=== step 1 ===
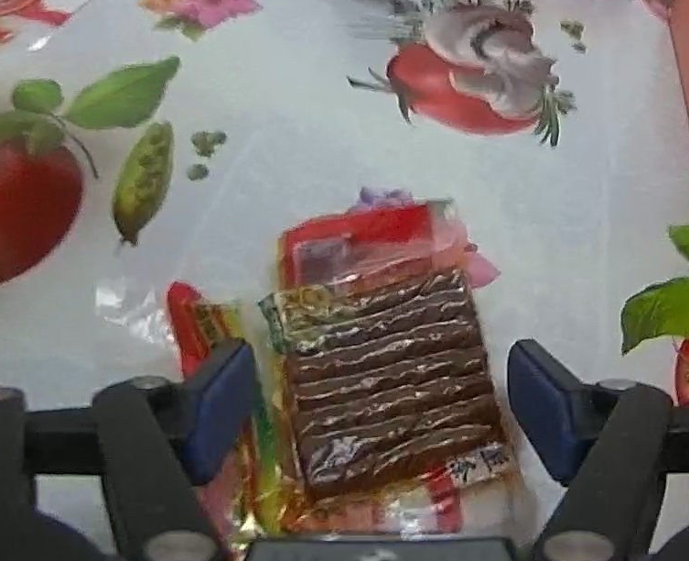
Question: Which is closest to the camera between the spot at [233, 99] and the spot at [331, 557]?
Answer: the spot at [331, 557]

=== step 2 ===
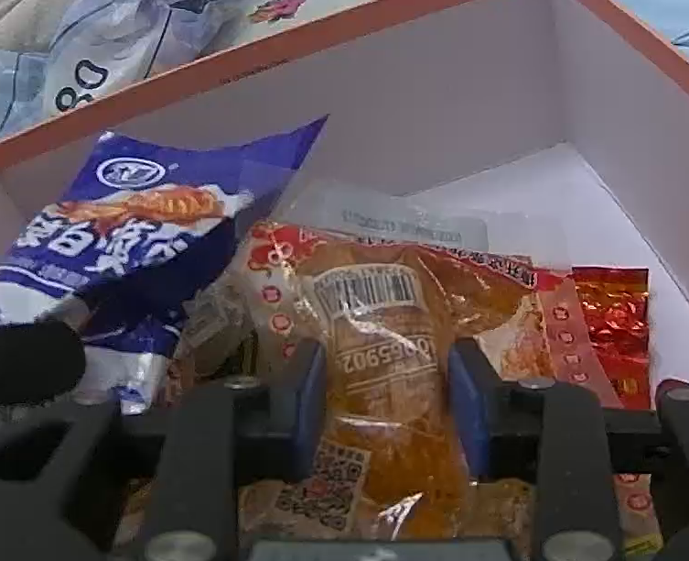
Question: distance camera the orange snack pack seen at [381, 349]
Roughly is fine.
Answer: about 15 cm

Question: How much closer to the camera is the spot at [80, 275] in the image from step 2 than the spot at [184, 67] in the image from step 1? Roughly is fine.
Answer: 7 cm

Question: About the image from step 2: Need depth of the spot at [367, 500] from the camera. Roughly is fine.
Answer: about 14 cm

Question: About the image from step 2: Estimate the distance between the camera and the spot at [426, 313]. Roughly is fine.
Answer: about 16 cm

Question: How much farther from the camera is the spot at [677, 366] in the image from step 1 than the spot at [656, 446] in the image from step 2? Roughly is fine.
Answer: 10 cm

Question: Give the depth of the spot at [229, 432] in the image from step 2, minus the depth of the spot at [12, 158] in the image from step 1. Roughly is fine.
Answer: -13 cm

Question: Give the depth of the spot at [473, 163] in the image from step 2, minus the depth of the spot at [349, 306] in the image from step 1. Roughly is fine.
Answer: 18 cm

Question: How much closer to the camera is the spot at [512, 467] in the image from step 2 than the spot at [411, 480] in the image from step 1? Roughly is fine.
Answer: 6 cm

